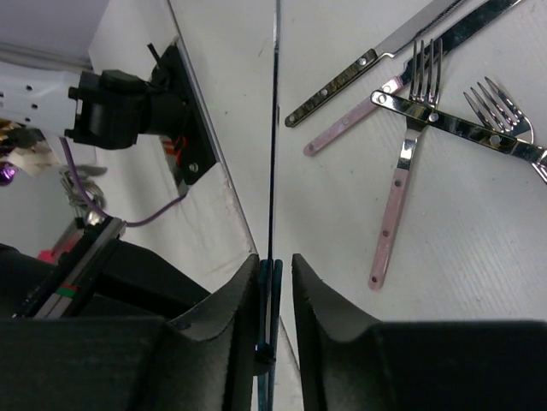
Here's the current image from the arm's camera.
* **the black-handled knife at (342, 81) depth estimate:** 12.3in
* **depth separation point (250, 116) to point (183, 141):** 3.1in
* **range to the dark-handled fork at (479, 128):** 9.4in
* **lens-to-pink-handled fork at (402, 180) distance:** 11.2in
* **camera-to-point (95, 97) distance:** 14.4in
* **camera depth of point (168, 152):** 20.9in
